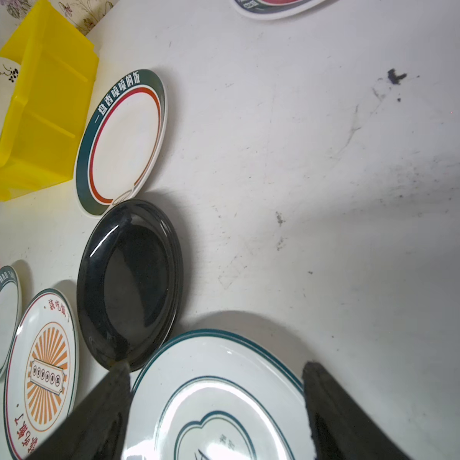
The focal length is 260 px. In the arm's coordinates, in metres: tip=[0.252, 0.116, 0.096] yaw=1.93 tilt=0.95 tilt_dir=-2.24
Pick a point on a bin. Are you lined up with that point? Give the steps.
Bin: at (42, 107)
Spot straight below the gripper: (293, 348)
Gap right in the picture: about -0.304 m
Gap up in the picture: about 0.279 m
Picture right, in the arm's axes = (cos(yaw), sin(yaw)) = (cos(1.93), sin(1.93)) = (-0.352, 0.936)
Picture up, in the arm's axes = (-sin(yaw), cos(yaw)) = (-0.936, -0.352)
Move = gap right * picture right + gap up * picture up = -0.304 * (-0.352, 0.936) + 0.279 * (-0.936, -0.352) = (-0.154, -0.383) m
Target = tip + move = (0.252, 0.116) + (-0.154, -0.383) = (0.098, -0.267) m
Length of the move = sqrt((-0.154)^2 + (-0.383)^2) = 0.413 m
Lined up (within 0.02 m)? 0.413 >= 0.02, so no
